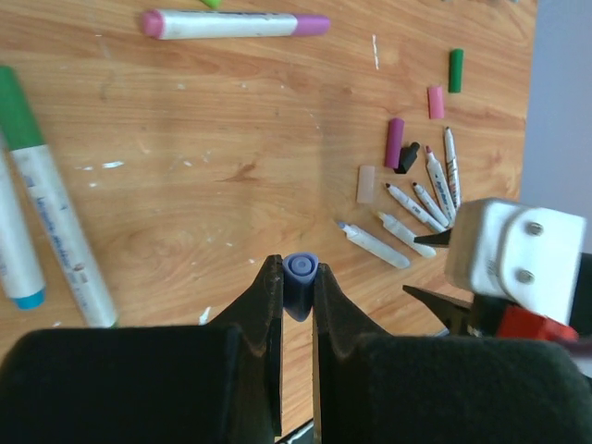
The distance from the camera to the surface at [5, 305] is 15cm.
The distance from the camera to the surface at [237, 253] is 23cm.
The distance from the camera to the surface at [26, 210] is 15cm.
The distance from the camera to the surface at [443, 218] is 39cm.
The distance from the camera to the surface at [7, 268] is 14cm.
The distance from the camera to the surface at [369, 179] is 29cm.
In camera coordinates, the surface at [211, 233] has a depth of 21cm.
